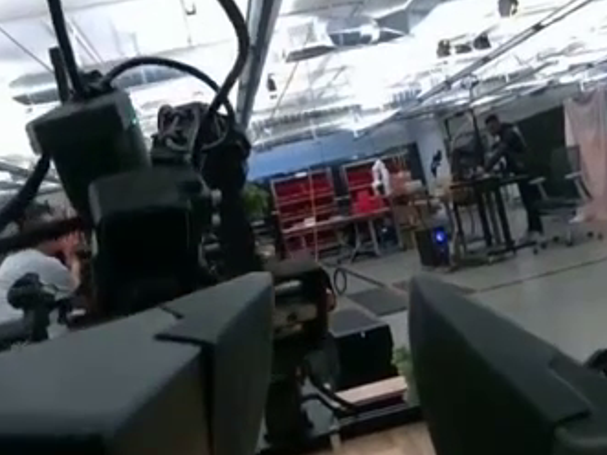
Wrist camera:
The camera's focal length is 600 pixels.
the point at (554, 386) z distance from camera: 0.07 m
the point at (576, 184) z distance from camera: 5.61 m
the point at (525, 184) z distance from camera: 5.71 m
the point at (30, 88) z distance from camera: 5.09 m
